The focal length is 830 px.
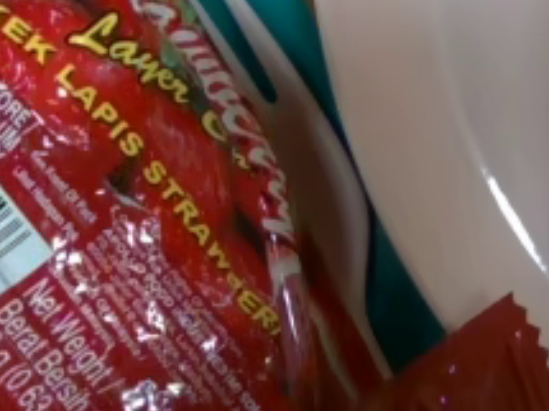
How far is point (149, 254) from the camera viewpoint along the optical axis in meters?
0.111

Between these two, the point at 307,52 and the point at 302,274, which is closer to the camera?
the point at 302,274

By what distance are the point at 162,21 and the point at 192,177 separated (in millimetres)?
20

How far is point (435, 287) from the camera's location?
109 millimetres

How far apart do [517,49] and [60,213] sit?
0.216 feet

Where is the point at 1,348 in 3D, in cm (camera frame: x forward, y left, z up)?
(11.8, 3.8, -2.0)

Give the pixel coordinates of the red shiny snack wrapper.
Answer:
(77, 261)

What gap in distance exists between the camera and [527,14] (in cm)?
11.4

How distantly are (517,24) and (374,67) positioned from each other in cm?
2.1

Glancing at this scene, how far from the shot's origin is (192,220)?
10.9 centimetres

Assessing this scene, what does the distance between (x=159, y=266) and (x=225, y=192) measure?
0.013 m

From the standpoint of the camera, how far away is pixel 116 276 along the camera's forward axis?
0.112 m

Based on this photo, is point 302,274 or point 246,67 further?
point 246,67

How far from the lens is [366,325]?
0.121m

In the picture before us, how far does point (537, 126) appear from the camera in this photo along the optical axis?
0.114 m

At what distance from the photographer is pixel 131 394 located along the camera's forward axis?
0.111 meters

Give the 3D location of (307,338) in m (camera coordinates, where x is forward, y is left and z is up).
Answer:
(0.104, -0.004, -0.017)
